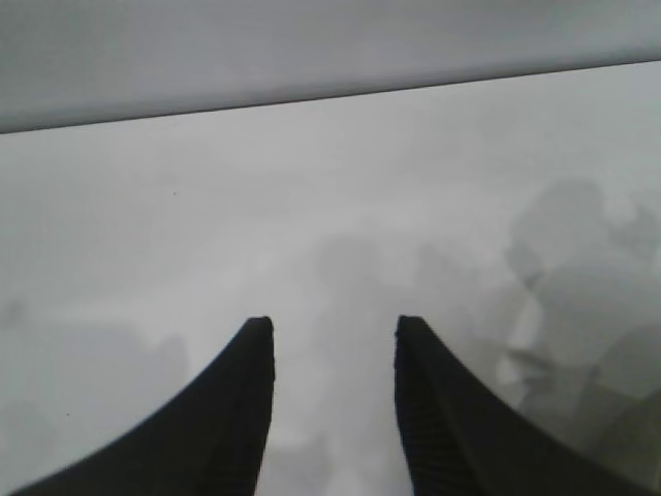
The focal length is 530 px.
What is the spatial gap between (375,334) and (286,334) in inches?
1.91

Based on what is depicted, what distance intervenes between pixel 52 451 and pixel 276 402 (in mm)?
94

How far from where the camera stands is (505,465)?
0.068 m

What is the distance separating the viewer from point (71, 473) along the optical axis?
6.4cm

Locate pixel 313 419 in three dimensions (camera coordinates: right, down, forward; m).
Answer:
(-0.011, 0.089, 0.258)

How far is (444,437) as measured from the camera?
83 millimetres

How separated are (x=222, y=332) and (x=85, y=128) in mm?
122

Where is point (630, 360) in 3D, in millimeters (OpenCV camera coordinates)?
(181, 78, 331)

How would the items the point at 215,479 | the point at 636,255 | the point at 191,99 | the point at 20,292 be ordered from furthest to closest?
the point at 636,255 > the point at 191,99 > the point at 20,292 > the point at 215,479

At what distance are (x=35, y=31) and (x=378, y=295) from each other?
0.199 meters

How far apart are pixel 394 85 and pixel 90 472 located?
1.058 feet

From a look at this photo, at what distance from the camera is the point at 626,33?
0.394 meters

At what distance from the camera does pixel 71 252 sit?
0.246m

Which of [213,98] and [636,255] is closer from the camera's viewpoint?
[213,98]

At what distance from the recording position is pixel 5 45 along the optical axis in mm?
219

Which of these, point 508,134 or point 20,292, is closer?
point 20,292

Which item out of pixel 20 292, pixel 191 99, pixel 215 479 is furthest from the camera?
pixel 191 99

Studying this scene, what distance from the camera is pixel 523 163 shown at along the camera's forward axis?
0.361 m

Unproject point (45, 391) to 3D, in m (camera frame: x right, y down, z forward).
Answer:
(-0.122, 0.066, 0.225)

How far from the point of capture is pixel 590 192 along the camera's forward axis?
373 millimetres

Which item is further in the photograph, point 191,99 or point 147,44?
point 191,99

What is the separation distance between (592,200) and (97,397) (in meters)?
0.326

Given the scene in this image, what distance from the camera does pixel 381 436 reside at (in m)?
0.266
